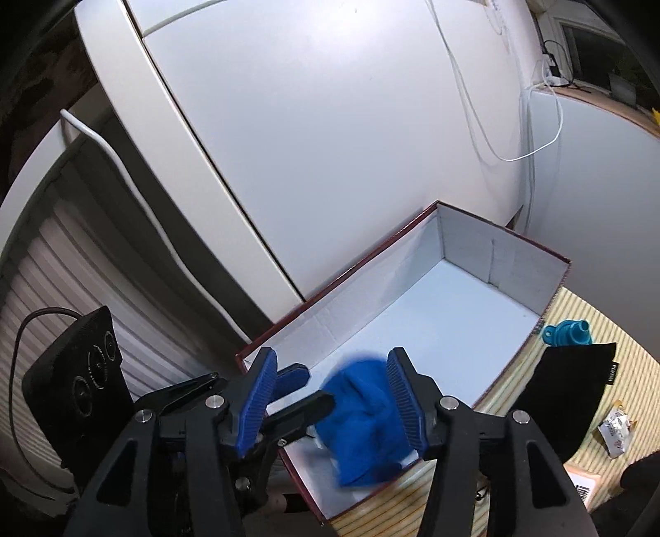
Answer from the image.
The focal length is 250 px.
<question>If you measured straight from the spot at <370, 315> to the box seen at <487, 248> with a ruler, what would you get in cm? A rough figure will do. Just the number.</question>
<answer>17</answer>
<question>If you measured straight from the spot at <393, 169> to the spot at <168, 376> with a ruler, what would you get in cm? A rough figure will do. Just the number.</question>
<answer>45</answer>
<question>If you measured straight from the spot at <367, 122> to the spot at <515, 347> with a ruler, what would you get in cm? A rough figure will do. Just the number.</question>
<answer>28</answer>
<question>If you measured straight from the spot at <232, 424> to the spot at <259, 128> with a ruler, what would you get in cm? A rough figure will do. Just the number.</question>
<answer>19</answer>
